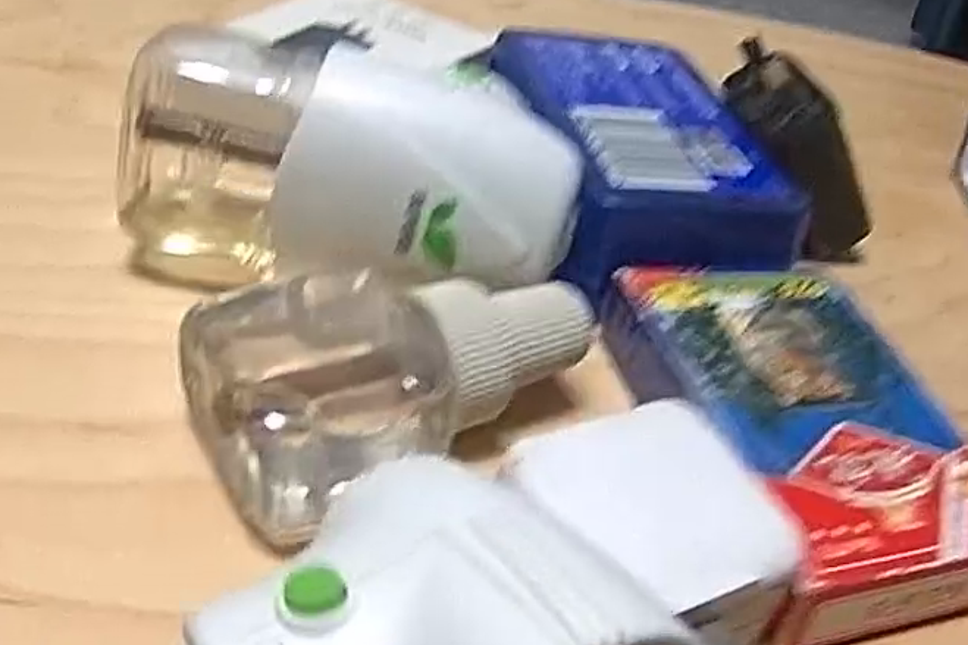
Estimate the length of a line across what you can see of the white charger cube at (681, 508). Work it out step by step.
True size ≈ 4.0 cm
Edges: (576, 425), (788, 593)
Size in the image = √((788 - 576)² + (593 - 425)²) = 270 px
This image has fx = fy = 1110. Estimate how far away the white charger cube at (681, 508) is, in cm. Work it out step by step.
Depth = focal length · true size / size in the image = 1110 · 4.0 / 270 = 16.4 cm
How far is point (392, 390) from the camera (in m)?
0.177
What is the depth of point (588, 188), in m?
0.213
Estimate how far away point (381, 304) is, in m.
0.186
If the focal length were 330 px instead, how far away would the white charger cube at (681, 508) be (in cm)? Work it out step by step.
Depth = focal length · true size / size in the image = 330 · 4.0 / 270 = 4.9 cm
